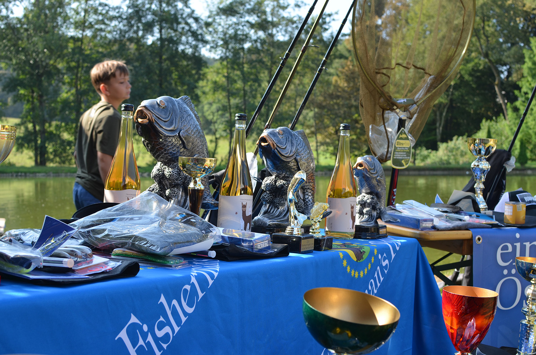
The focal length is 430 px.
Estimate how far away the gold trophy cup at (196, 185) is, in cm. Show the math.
Edges: (201, 157), (197, 215)
Physical span ≈ 17.3 cm
Span in the image = √((201 - 197)² + (215 - 157)²) = 58 px
Distance from the camera = focal length · physical span / span in the image = 430 · 17.3 / 58 = 128.3 cm
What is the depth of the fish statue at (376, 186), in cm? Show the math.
Edges: (371, 155), (374, 225)
Physical span ≈ 31.1 cm
Span in the image = √((374 - 371)² + (225 - 155)²) = 70 px
Distance from the camera = focal length · physical span / span in the image = 430 · 31.1 / 70 = 191.0 cm
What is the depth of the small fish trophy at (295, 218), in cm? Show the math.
Edges: (297, 172), (307, 253)
Physical span ≈ 25.8 cm
Span in the image = √((307 - 297)² + (253 - 172)²) = 82 px
Distance from the camera = focal length · physical span / span in the image = 430 · 25.8 / 82 = 135.3 cm
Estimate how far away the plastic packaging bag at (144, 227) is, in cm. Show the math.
Edges: (71, 223), (219, 239)
Physical span ≈ 37.2 cm
Span in the image = √((219 - 71)² + (239 - 223)²) = 149 px
Distance from the camera = focal length · physical span / span in the image = 430 · 37.2 / 149 = 107.4 cm
